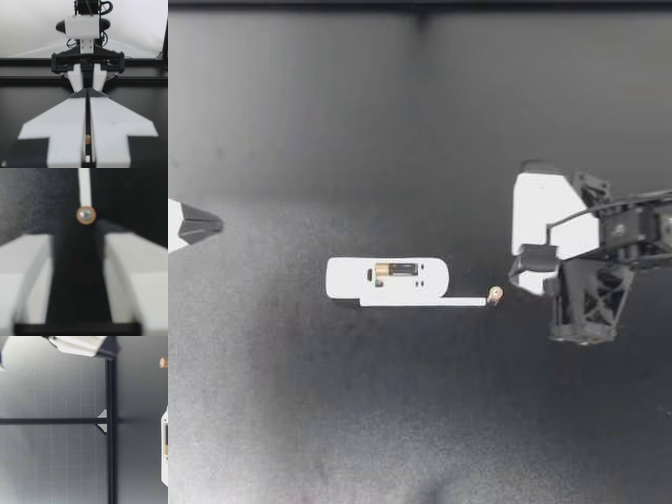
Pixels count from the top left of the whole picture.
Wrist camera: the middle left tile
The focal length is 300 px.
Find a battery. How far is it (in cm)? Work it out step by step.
Pixel: (86, 215)
Edges: (76, 215), (96, 215)
Apparent span = 96 - 76 = 20 px
True span ~ 1.5 cm
Depth = focal length * true span / apparent span = 300 * 1.5 / 20 = 22.5 cm
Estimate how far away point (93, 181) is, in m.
0.277
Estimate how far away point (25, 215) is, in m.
0.281
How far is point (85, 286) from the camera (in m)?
0.279
